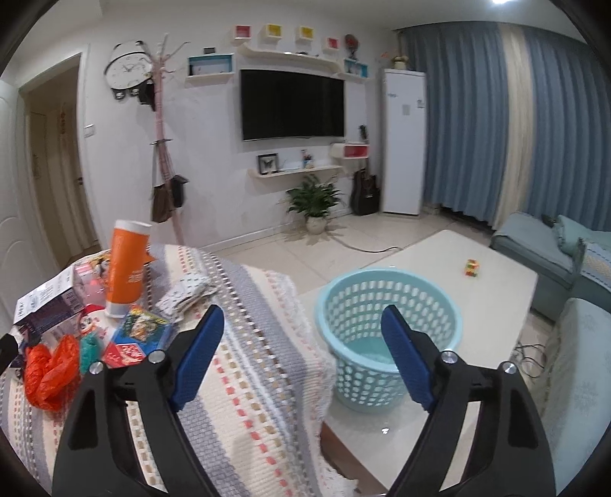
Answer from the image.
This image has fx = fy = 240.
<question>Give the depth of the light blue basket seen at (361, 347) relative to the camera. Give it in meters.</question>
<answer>0.54 m</answer>
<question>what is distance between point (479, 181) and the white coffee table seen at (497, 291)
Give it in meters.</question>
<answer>1.83 m</answer>
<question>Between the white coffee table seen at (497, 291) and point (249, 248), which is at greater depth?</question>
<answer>Point (249, 248)</answer>
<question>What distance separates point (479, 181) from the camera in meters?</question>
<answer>1.92 m</answer>
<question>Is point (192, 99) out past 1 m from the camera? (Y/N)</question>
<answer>Y</answer>
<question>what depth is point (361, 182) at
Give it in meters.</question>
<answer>2.47 m</answer>
